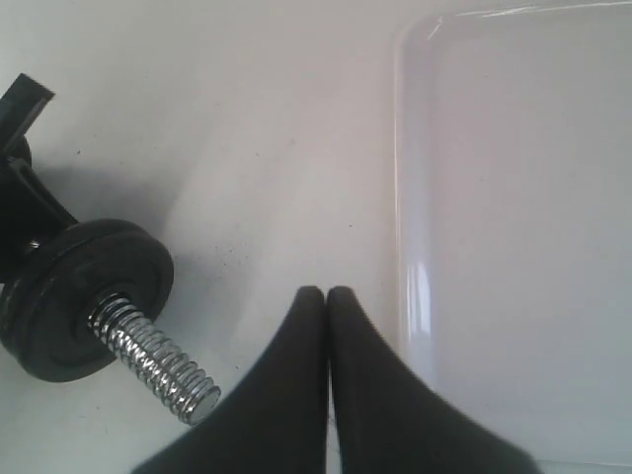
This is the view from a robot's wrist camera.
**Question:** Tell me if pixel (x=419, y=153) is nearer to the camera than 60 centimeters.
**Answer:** yes

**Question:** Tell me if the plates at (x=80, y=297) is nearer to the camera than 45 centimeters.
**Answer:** yes

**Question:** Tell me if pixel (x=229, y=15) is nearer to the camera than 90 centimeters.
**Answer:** yes

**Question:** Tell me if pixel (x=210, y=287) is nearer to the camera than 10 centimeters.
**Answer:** no

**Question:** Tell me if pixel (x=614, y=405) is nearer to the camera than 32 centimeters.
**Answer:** yes

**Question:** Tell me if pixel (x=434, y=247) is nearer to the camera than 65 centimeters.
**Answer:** yes

